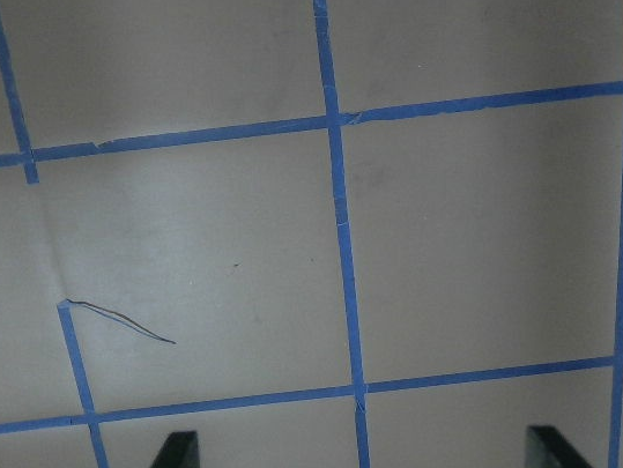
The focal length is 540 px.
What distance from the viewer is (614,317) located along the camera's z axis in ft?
1.559

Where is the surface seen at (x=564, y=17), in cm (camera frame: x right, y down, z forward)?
(19.4, -16.6, 41.3)

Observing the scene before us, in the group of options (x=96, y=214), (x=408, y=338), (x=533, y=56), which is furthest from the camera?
(x=408, y=338)

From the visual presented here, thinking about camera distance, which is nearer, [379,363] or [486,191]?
[486,191]

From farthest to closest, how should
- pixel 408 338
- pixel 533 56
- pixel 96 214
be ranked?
pixel 408 338 → pixel 96 214 → pixel 533 56

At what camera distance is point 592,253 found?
0.460 meters

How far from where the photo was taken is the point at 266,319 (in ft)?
1.548

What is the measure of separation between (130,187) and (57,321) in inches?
5.46

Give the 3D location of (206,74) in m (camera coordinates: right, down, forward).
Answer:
(-0.081, -0.123, 0.421)

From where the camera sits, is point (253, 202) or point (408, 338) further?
point (408, 338)

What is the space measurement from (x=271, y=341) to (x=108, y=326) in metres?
0.143

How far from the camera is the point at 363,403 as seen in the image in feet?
1.620

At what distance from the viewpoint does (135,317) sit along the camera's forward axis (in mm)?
470

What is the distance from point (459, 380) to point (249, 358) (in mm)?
193

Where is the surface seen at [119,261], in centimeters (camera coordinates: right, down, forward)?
(-16.2, 2.4, 45.7)

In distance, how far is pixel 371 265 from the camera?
461 mm

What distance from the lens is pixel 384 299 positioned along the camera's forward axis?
468 millimetres

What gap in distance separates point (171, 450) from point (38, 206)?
14.70 inches

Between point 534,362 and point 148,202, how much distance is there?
369mm

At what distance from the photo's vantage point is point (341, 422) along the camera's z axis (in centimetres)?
49.8

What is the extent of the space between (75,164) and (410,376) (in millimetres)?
340

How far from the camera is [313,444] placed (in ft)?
1.653

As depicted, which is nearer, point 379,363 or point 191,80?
point 191,80
